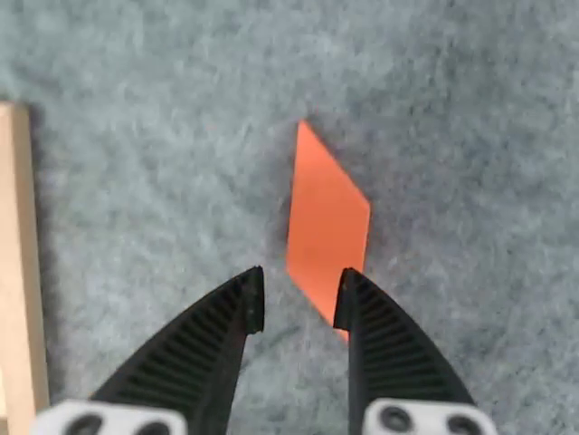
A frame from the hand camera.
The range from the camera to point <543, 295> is 142 mm.
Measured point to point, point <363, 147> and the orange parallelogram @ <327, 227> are 29 mm apart.
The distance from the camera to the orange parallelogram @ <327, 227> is 135 mm.
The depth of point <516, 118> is 130 mm.
